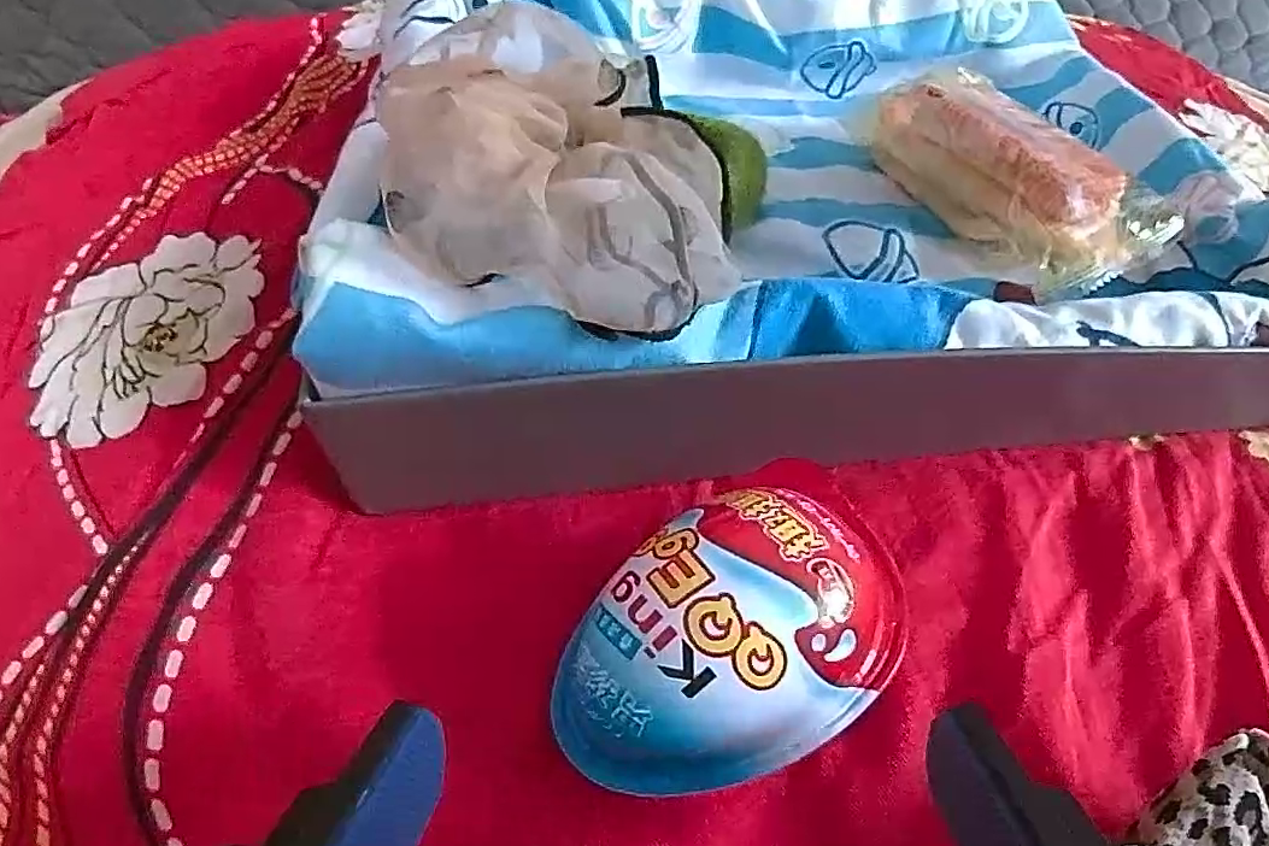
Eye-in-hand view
For my lab report, what is the width of the egg-shaped toy pack, in mm? Return JSON.
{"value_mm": 47}
the depth at the grey tray, in mm? Return JSON.
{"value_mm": 164}
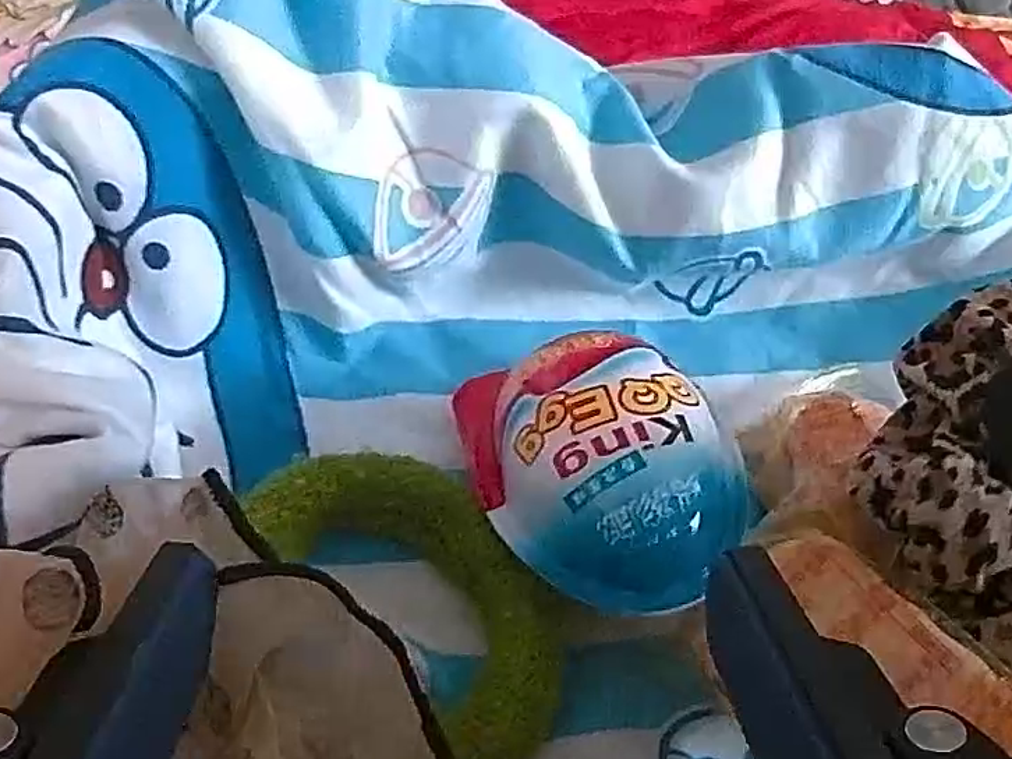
For my lab report, what is the width of the toy egg, in mm? Return JSON.
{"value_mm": 48}
the depth at the toy egg, in mm? Return JSON.
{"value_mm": 151}
